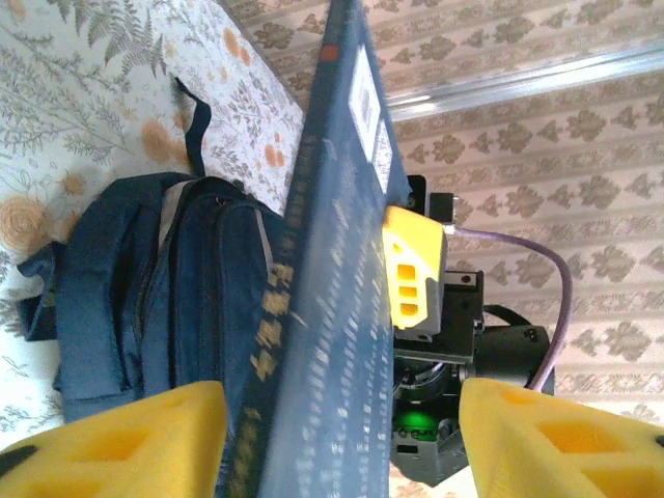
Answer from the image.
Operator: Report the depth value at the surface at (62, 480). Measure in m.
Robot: Roughly 0.059m
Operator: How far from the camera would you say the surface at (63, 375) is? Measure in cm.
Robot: Roughly 27.6cm
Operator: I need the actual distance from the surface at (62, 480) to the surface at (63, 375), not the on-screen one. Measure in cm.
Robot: Roughly 26.8cm
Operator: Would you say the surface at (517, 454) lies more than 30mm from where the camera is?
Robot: Yes
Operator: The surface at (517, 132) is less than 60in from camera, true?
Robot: Yes
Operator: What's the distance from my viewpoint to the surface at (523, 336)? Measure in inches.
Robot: Roughly 11.2in
